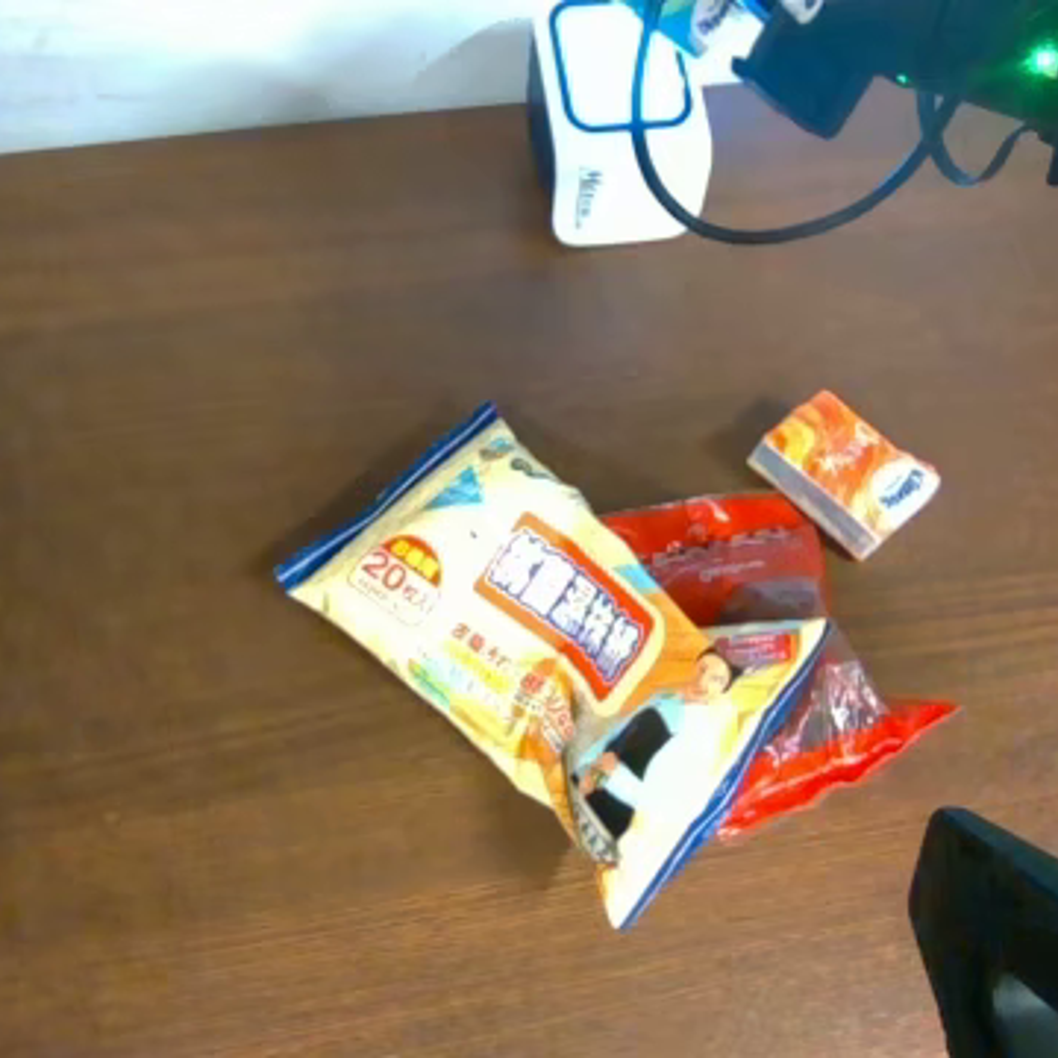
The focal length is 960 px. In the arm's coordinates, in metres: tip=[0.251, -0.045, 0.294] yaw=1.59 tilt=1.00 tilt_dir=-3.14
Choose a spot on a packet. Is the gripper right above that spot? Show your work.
Packet: at (480, 583)
Going straight down, the gripper lands at: (424, 1040)
Error right in the image: about 0.019 m
Error up in the image: about 0.170 m
Image right, in the arm's axes = (cos(yaw), sin(yaw)) = (cos(1.59), sin(1.59)) = (-0.019, 1.000)
Image up, in the arm's axes = (-sin(yaw), cos(yaw)) = (-1.000, -0.019)
Move = error right * image right + error up * image up = 0.019 * (-0.019, 1.000) + 0.170 * (-1.000, -0.019) = (-0.170, 0.016) m
New position = tip + move = (0.251, -0.045) + (-0.170, 0.016) = (0.081, -0.029) m
Distance to move = sqrt((-0.170)^2 + 0.016^2) = 0.171 m
Lined up (within 0.02 m)? 0.171 >= 0.02, so no
